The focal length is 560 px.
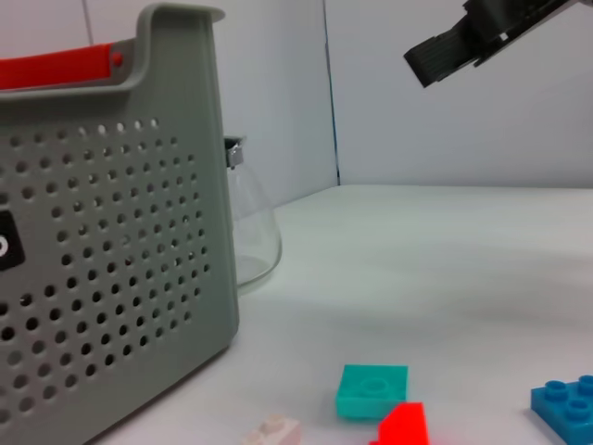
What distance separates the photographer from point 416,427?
22.5 centimetres

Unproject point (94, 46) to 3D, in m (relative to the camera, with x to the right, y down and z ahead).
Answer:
(-0.139, -0.128, 0.405)

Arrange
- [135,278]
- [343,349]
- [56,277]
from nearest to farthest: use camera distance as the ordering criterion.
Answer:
[56,277], [135,278], [343,349]

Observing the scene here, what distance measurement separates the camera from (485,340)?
1.060 ft

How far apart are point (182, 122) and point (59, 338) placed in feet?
0.387

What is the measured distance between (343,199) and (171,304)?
475mm

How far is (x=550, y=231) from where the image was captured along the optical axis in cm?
51.2

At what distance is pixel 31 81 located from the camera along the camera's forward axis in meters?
0.438

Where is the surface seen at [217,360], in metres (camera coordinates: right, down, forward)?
(-0.043, 0.079, 0.332)

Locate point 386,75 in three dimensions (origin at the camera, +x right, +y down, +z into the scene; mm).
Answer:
(131, -205, 771)

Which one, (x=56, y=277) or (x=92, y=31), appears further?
(x=92, y=31)

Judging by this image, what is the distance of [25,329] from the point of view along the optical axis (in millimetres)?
225

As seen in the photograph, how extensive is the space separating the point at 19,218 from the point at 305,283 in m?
0.259

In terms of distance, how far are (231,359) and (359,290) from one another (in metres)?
0.125

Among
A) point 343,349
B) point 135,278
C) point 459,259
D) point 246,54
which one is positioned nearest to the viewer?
point 135,278

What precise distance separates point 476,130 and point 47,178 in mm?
608

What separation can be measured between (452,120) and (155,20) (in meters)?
0.551

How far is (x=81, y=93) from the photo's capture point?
232 millimetres

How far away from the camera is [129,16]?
0.545m

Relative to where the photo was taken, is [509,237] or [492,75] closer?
[509,237]

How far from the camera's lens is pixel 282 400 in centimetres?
28.4

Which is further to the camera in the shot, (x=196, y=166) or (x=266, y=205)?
(x=266, y=205)

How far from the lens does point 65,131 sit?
0.767 feet
